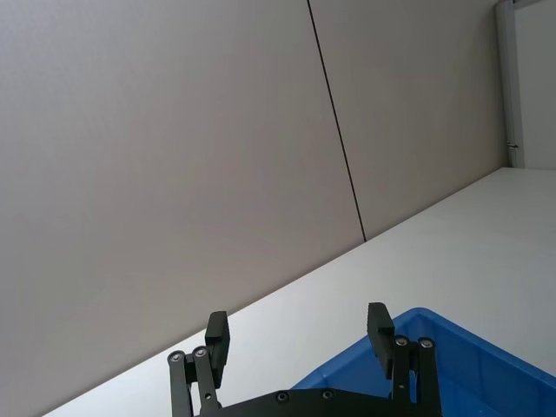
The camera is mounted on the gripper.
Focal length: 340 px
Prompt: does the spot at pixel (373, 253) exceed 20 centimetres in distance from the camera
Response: yes

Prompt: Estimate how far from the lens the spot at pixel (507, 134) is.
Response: 79.2 centimetres

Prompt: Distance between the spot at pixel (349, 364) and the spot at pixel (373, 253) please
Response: 33.1 centimetres

